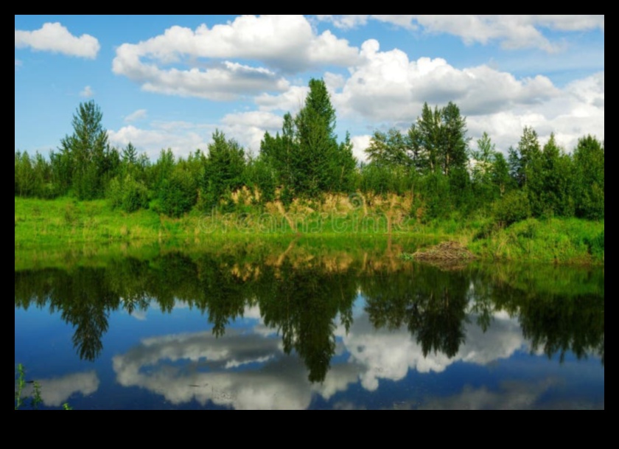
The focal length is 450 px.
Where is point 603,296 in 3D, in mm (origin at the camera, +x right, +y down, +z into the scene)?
(8865, 2158, 13547)

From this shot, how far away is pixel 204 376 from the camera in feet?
26.6

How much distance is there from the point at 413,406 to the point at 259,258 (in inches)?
644

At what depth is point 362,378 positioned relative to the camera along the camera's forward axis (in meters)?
7.97

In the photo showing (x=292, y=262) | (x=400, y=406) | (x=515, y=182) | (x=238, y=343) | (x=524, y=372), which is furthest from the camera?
(x=515, y=182)

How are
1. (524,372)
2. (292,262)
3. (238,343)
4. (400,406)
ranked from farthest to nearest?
(292,262) > (238,343) > (524,372) > (400,406)

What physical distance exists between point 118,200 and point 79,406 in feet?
111

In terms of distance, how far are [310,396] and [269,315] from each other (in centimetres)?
509

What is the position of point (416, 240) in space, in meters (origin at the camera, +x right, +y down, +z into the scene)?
(7.46, 1.13, 31.20)

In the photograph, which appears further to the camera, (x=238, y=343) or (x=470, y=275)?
(x=470, y=275)

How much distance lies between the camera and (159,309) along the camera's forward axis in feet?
43.9

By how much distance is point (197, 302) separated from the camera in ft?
45.5

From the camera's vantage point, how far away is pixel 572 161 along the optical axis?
2281 centimetres

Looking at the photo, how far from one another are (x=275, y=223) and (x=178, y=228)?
809 centimetres

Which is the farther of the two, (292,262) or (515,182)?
(515,182)

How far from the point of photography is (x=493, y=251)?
21.6 metres

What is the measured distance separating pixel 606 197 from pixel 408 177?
119ft

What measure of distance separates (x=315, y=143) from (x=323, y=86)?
9088 mm

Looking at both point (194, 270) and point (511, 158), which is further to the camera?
point (511, 158)

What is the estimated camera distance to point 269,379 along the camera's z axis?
7.87 meters

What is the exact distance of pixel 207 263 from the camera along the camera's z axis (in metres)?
21.0

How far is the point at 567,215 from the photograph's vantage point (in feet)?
70.4

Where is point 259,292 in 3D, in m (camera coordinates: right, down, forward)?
(-1.66, 2.23, 14.77)
